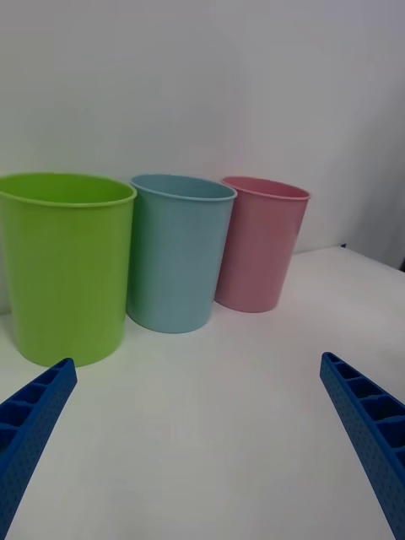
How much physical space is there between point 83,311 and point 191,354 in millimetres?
173

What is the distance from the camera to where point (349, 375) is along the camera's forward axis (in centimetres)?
13.8

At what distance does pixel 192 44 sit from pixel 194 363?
0.496 meters

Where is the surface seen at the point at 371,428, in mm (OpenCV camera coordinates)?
(55, 50, 106)

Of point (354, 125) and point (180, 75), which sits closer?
point (180, 75)

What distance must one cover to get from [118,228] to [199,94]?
1.065 ft

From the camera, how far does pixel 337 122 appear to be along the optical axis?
0.820 meters

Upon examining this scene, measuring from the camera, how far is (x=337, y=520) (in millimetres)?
306

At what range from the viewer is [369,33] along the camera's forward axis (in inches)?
29.58

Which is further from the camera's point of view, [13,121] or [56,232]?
[13,121]

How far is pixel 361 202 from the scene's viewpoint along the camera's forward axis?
105.5cm

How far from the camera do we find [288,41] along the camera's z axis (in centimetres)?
62.8

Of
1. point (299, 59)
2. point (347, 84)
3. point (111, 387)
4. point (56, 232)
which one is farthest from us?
point (347, 84)

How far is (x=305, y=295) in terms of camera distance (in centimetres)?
72.1

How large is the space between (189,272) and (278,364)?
0.192 meters

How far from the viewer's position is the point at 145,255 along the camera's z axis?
48.0 centimetres

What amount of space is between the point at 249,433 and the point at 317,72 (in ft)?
2.379

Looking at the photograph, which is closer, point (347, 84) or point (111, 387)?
point (111, 387)

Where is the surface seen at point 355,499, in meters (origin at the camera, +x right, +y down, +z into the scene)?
(0.154, 0.227, 0.328)

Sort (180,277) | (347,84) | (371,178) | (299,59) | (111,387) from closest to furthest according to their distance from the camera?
(111,387) < (180,277) < (299,59) < (347,84) < (371,178)

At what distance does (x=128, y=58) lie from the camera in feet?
1.570

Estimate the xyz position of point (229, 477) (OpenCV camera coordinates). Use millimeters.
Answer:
(28, 204, 325)

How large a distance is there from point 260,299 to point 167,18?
0.472 metres
